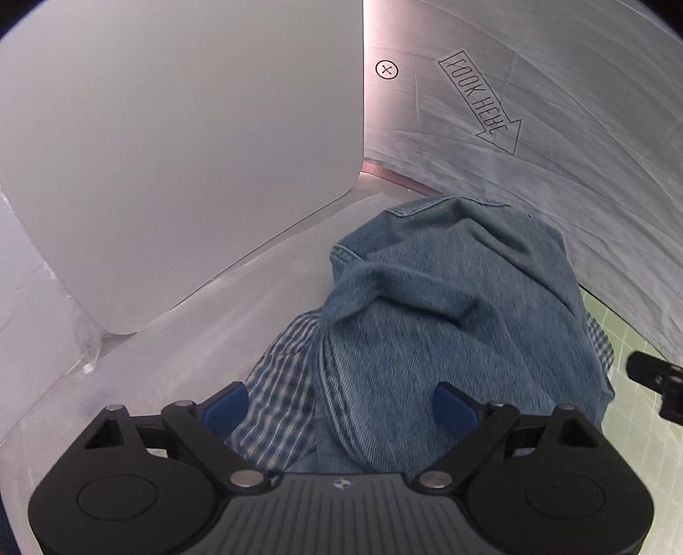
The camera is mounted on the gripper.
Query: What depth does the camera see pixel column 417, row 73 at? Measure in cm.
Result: 33.8cm or so.
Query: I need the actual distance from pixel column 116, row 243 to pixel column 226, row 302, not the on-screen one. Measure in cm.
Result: Roughly 12.1cm.
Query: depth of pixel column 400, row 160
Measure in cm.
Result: 44.6cm or so.
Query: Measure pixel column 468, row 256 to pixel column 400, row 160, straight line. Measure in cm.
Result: Close to 30.4cm.
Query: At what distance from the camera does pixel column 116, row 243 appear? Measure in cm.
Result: 22.5cm from the camera.
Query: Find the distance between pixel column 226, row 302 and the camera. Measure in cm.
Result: Roughly 28.8cm.
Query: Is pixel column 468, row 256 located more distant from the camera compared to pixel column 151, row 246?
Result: no
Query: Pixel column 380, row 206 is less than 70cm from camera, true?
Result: yes
